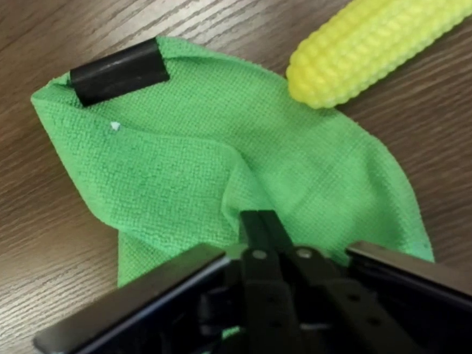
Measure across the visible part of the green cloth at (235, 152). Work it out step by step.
Real span ~ 15.7 cm
Endpoints: (65, 166), (379, 142)
Span in the image = sqrt((379 - 65)**2 + (166 - 142)**2) = 315 px
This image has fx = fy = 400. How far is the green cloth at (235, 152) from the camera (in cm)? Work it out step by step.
Distance from the camera = focal length * real span / span in the image = 400 * 15.7 / 315 = 19.9 cm
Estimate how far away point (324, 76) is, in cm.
16.7
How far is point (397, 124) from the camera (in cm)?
18.2
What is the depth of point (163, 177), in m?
0.21
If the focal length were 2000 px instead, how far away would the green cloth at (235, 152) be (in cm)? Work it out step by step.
Distance from the camera = focal length * real span / span in the image = 2000 * 15.7 / 315 = 99.7 cm
